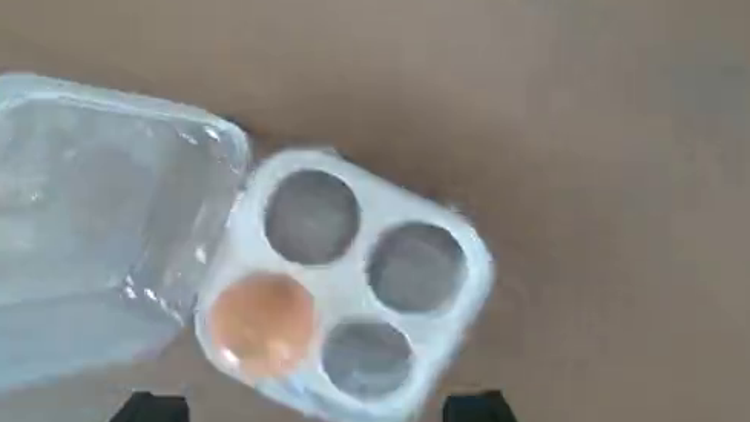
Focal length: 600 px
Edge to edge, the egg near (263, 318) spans 4.0 centimeters.
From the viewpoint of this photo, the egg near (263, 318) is 22.4 centimeters away.
